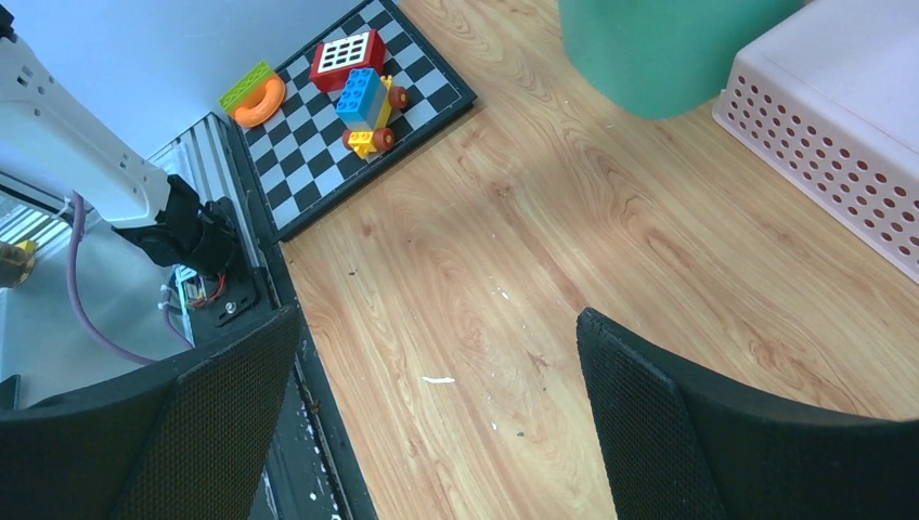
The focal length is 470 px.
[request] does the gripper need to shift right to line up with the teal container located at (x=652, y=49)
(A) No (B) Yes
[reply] B
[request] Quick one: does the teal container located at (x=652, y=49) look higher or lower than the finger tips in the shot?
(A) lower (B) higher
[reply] B
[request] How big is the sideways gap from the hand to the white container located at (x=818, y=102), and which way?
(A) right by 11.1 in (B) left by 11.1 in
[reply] A
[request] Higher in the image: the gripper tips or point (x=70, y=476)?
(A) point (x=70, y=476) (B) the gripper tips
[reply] B
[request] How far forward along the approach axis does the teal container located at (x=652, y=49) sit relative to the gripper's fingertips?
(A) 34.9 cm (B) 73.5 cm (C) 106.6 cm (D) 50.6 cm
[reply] A
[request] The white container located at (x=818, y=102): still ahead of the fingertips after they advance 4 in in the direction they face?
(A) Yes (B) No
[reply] A
